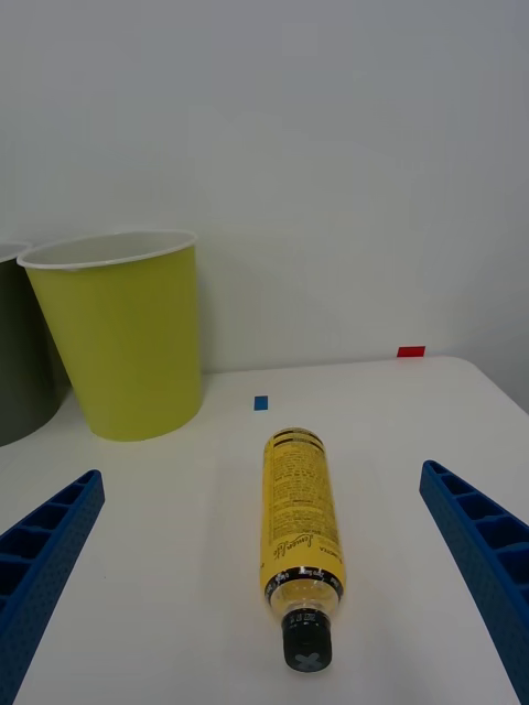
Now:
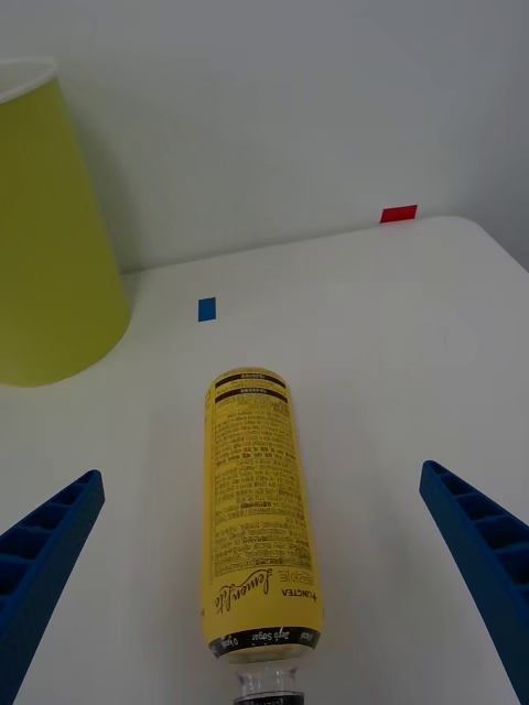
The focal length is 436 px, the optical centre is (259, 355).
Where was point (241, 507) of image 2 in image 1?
[293, 501]
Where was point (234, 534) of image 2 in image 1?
[287, 515]
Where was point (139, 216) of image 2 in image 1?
[217, 333]
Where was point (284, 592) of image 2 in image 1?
[321, 548]
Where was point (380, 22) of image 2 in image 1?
[396, 228]
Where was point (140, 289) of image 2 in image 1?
[209, 385]
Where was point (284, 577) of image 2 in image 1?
[321, 541]
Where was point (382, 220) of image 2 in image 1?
[398, 355]
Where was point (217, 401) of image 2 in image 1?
[275, 446]
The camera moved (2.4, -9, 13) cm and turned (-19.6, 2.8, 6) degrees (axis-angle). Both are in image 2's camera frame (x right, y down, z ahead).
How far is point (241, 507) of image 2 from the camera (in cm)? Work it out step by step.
In image 1: (293, 501)
Lens distortion: small
Without the rotation = (293, 501) rotated by (19.6, -2.8, -6) degrees = (277, 344)
Disparity in y = 344 - 507 = -163 px
Pixels from centre = 344 - 355 = -11 px
Depth = (focal length * move down - pixels from centre * move ahead) / disparity = (436 * (-9) - (-11) * 13) / (-163) = (-3924 - (-143)) / (-163) = -3781 / (-163) = 23.2 cm
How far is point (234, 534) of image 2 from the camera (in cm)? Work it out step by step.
In image 1: (287, 515)
Lens distortion: small
Without the rotation = (287, 515) rotated by (19.6, -2.8, -6) degrees = (272, 357)
Disparity in y = 357 - 534 = -177 px
Pixels from centre = 357 - 355 = 2 px
Depth = (focal length * move down - pixels from centre * move ahead) / disparity = (436 * (-9) - 2 * 13) / (-177) = (-3924 - 26) / (-177) = -3950 / (-177) = 22.3 cm
